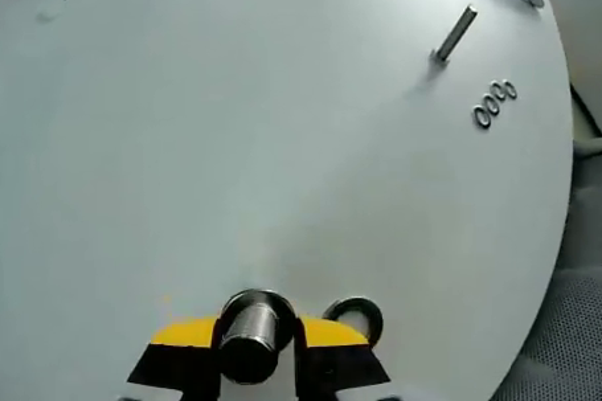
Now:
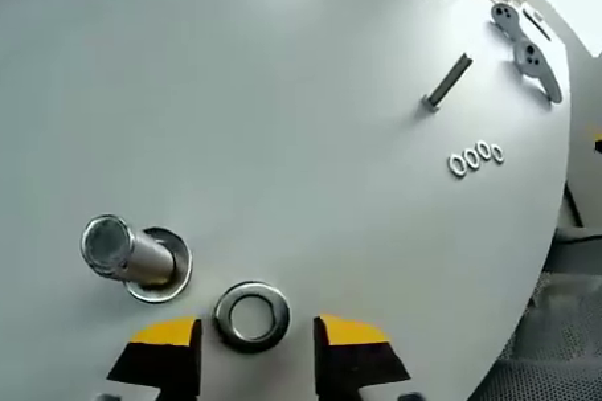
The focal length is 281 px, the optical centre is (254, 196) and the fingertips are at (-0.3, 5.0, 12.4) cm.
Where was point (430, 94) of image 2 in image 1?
[438, 49]
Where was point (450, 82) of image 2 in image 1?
[458, 34]
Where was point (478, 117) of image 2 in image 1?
[482, 53]
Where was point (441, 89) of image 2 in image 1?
[449, 42]
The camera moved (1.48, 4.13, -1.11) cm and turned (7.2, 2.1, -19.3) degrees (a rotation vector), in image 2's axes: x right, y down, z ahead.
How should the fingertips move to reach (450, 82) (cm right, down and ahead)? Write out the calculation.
In image 1: (458, 34)
Lens distortion: large, but it has little effect on this depth
Corrected for the turn = (458, 34) rotated by (-7.2, -2.1, 19.3) degrees = (467, 149)
Disparity in y = 149 - 82 = 67 px
Pixels from centre = 149 - 196 = -47 px
Depth = (focal length × move down - pixels from centre × move ahead) / disparity = (281 × 4.13 - (-47) × (-1.11)) / 67 = (1160.53 - 52.17) / 67 = 1108.36 / 67 = 16.5 cm
Right of the camera ≈ 15.2 cm
Down from the camera ≈ -8.8 cm
Offset = (right, down, depth) - fingertips = (15.2, -8.8, 16.5) - (-0.3, 5.0, 12.4) = (15.5, -13.8, 4.1) cm
Between the fingers? no
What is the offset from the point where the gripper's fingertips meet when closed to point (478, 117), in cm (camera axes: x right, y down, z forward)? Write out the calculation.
In image 1: (482, 53)
Lens distortion: large, but it has little effect on this depth
Corrected for the turn = (482, 53) rotated by (-7.2, -2.1, 19.3) degrees = (484, 172)
Disparity in y = 172 - 117 = 55 px
Pixels from centre = 172 - 196 = -24 px
Depth = (focal length × move down - pixels from centre × move ahead) / disparity = (281 × 4.13 - (-24) × (-1.11)) / 55 = (1160.53 - 26.64) / 55 = 1133.89 / 55 = 20.6 cm
Right of the camera ≈ 22.5 cm
Down from the camera ≈ -7.9 cm
Offset = (right, down, depth) - fingertips = (22.5, -7.9, 20.6) - (-0.3, 5.0, 12.4) = (22.8, -12.9, 8.2) cm
Between the fingers? no
